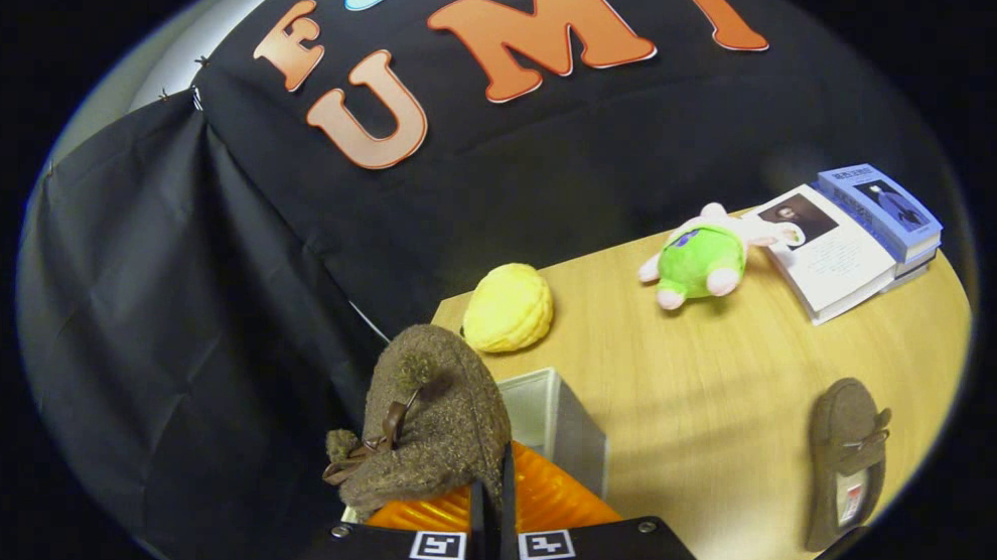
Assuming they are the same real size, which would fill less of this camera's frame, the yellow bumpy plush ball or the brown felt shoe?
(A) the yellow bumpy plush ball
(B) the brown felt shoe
A

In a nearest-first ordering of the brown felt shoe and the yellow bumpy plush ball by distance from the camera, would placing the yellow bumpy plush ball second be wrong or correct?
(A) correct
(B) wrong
A

